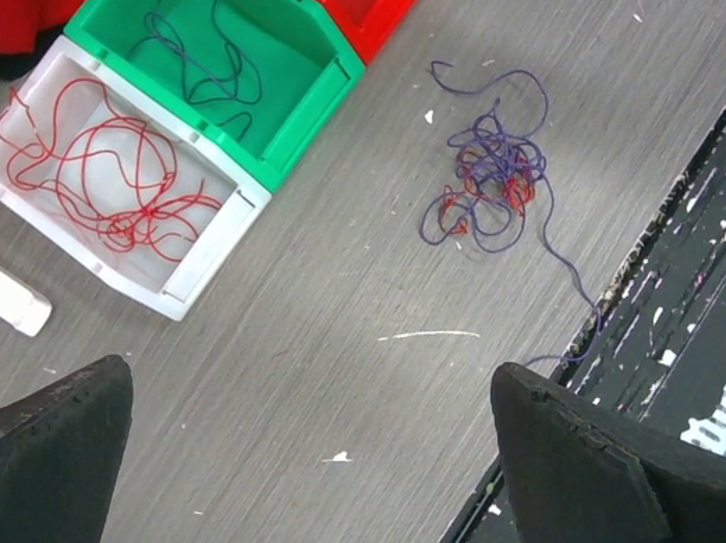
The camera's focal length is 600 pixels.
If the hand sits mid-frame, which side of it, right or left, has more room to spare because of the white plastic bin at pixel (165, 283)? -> right
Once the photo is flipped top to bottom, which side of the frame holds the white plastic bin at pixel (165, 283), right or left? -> left
